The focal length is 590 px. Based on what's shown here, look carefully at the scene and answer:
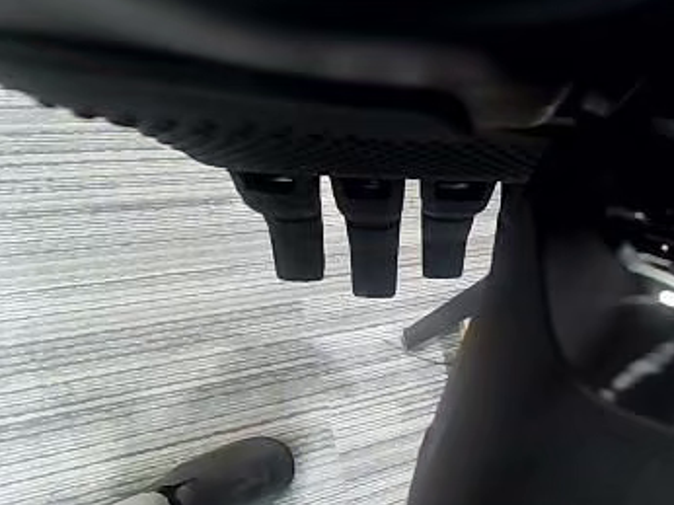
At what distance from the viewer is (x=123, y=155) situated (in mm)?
612

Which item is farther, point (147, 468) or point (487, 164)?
point (147, 468)

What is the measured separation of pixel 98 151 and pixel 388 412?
374 millimetres

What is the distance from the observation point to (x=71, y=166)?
1.978 feet

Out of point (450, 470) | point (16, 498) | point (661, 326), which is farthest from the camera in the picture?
point (16, 498)

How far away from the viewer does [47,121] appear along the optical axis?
1.999 ft

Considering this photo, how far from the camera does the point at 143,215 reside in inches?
23.72

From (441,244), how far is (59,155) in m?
0.55

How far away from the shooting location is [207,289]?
595mm

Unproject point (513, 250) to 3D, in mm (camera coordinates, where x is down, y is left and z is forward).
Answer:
(0, -19, 63)

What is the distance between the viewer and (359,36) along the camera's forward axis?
0.175 ft

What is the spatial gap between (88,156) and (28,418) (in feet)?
0.78

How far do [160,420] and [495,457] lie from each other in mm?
544

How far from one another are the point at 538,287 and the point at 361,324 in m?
0.56

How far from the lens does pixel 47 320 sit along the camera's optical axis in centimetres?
57.0

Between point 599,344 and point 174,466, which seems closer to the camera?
point 599,344

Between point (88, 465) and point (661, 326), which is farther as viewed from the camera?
point (88, 465)

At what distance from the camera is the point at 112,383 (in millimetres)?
565

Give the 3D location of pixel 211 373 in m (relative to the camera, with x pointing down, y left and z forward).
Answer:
(0.114, 0.114, 0.577)

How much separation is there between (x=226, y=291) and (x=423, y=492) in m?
0.53

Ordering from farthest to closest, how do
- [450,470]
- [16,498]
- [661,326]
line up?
[16,498] > [450,470] > [661,326]

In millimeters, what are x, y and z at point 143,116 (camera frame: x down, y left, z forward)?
(-14, 20, 68)

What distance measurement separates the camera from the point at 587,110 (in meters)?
0.06
